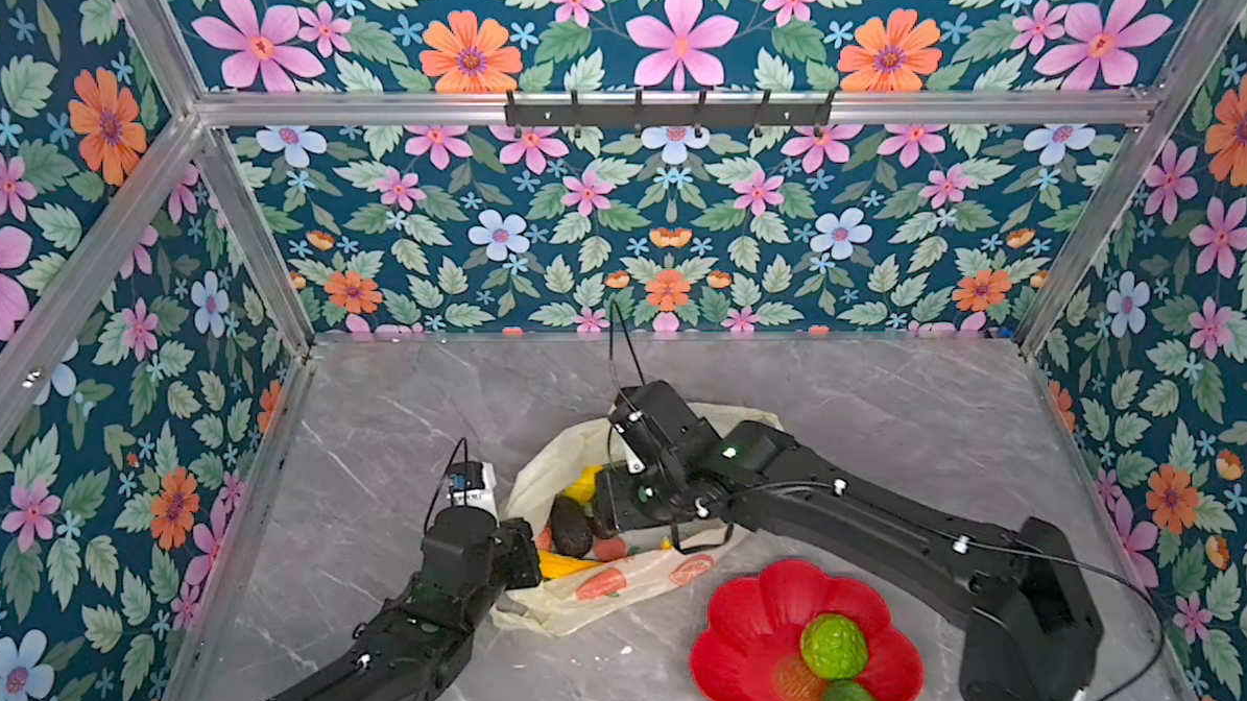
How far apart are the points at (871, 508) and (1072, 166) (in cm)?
75.9
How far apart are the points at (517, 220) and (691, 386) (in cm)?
35.5
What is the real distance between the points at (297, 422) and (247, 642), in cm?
34.5
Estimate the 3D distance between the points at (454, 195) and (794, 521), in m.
0.720
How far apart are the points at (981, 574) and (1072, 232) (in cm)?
82.8
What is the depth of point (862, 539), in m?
0.549
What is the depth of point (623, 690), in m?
0.883
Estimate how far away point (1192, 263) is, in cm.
92.4
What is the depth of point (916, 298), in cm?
122.3
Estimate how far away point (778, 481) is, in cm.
59.3
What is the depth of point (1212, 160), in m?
0.894
